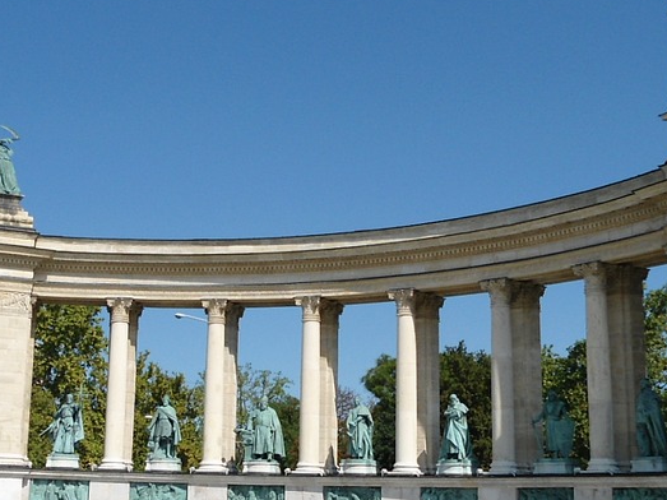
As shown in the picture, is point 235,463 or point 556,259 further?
point 235,463

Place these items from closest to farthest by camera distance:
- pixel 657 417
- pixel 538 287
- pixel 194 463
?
1. pixel 657 417
2. pixel 538 287
3. pixel 194 463

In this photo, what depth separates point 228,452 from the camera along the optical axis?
45706 millimetres

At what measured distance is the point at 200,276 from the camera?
45649mm

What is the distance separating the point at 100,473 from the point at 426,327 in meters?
13.6

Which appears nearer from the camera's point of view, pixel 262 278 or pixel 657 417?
pixel 657 417

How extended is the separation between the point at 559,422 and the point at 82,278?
19783mm

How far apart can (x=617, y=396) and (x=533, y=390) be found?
371 cm

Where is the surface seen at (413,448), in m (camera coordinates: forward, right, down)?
(40.87, 2.87, 7.11)

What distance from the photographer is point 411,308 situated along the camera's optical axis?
4257 centimetres

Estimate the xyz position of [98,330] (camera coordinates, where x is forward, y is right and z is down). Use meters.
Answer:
(69.14, -14.29, 4.94)

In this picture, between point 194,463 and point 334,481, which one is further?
point 194,463

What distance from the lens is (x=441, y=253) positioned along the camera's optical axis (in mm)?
41946

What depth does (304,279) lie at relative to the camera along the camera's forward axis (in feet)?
147

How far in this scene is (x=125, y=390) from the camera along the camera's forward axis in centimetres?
4439

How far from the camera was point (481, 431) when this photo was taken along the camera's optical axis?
7614 centimetres

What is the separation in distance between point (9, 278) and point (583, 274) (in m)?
21.7

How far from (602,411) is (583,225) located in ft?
20.0

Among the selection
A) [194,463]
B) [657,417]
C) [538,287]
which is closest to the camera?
[657,417]

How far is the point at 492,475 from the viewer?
38681mm

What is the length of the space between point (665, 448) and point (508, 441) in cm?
602

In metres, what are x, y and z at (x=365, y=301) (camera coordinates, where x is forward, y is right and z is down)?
(44.46, 1.23, 2.02)

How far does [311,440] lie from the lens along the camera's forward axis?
141 ft
